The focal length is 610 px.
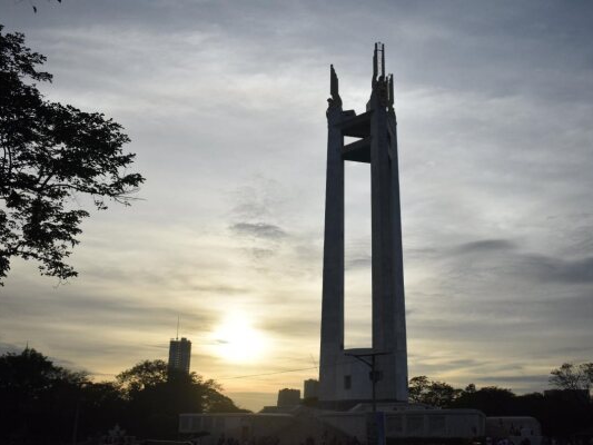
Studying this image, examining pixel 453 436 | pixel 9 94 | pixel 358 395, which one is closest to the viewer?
pixel 9 94

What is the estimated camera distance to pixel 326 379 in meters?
63.4

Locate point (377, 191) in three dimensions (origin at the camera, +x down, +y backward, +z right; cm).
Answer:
(-339, -6723, 899)

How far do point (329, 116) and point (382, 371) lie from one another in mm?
31442

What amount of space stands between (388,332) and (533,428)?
55.2 ft

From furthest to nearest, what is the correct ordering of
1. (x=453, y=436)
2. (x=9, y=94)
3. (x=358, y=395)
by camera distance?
1. (x=358, y=395)
2. (x=453, y=436)
3. (x=9, y=94)

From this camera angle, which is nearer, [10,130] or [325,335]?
[10,130]

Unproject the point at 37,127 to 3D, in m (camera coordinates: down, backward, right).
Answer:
(-3.10, -20.20, -8.44)

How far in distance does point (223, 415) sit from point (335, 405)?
37.0ft

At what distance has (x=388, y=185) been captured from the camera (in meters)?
67.6

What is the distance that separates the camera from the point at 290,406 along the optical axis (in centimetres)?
6118

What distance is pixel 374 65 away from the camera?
75837 millimetres

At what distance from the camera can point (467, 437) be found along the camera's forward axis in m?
44.4

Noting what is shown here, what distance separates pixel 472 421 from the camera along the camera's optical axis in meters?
45.3

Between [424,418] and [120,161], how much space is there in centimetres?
3416

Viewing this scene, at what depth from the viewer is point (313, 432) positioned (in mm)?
50046

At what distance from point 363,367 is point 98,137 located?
149ft

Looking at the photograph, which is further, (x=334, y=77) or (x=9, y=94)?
(x=334, y=77)

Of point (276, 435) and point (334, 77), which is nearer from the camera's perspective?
point (276, 435)

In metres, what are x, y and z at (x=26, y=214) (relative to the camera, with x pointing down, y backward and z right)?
(-0.28, -21.01, -9.15)

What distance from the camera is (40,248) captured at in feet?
71.1

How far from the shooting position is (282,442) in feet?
163

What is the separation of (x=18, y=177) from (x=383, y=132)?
175 feet
